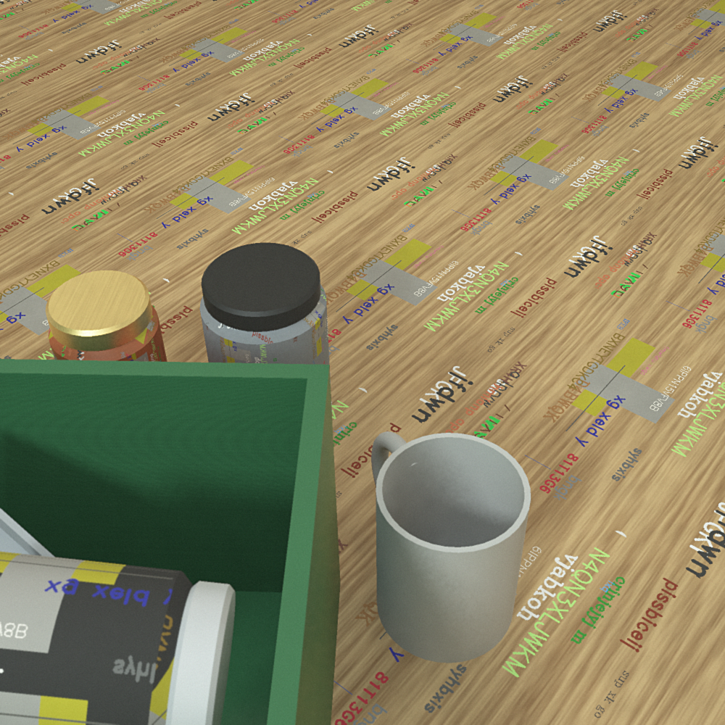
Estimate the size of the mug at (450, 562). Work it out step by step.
Real size ≈ 12.2 cm
Endpoints: (450, 433), (450, 662)
Size in the image = 662 - 433 = 229 px
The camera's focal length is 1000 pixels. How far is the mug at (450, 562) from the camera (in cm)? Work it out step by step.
Distance = focal length * real size / size in the image = 1000 * 12.2 / 229 = 53.3 cm
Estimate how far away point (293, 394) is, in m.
0.454
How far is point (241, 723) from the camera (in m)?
0.504
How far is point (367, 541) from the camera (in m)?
0.589
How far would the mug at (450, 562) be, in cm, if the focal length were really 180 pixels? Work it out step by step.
Distance = focal length * real size / size in the image = 180 * 12.2 / 229 = 9.6 cm
